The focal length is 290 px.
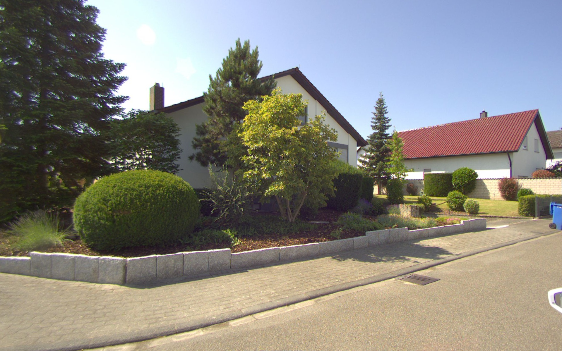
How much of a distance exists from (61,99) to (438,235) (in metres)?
12.1

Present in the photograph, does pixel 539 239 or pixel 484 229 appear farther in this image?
pixel 484 229

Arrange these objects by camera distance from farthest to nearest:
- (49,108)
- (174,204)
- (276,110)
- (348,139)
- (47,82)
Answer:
1. (348,139)
2. (47,82)
3. (49,108)
4. (276,110)
5. (174,204)

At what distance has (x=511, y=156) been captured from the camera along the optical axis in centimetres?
2511

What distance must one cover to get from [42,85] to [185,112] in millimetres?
4695

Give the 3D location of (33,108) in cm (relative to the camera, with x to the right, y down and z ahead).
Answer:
(-695, -185, 804)

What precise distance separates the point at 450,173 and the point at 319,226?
73.9ft

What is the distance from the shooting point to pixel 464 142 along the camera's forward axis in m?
28.1

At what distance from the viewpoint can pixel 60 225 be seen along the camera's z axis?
7.35 m

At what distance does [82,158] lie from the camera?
388 inches

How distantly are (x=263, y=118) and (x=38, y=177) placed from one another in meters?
7.17

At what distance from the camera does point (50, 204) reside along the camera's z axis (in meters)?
8.72

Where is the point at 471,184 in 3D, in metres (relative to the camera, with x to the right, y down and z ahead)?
(16.05, 0.55, 24.52)

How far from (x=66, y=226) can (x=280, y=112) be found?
20.0ft

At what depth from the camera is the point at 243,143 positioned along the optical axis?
7.44 meters

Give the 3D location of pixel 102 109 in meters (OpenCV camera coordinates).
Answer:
(-6.26, -2.27, 9.96)

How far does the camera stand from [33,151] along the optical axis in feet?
27.7

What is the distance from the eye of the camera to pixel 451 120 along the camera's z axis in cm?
3337

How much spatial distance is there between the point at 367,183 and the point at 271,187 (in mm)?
14162

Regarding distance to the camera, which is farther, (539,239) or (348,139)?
(348,139)

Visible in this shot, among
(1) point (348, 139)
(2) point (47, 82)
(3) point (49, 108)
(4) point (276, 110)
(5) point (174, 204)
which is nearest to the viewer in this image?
(5) point (174, 204)

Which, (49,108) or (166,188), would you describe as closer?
(166,188)

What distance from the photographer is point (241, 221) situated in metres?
7.63
